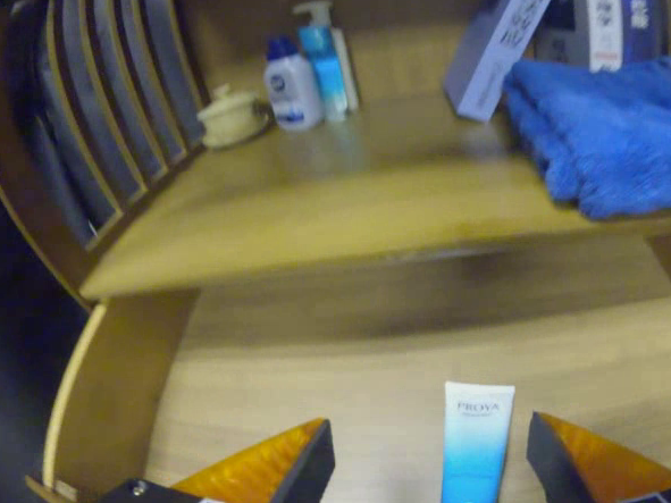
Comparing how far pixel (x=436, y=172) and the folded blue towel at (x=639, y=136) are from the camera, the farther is pixel (x=436, y=172).
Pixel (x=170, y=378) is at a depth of 12 in.
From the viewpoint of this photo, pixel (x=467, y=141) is 11 in away.
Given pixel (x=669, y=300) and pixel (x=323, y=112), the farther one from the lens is pixel (x=323, y=112).
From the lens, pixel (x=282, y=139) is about 16 in away.
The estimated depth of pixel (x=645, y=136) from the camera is 5 in.
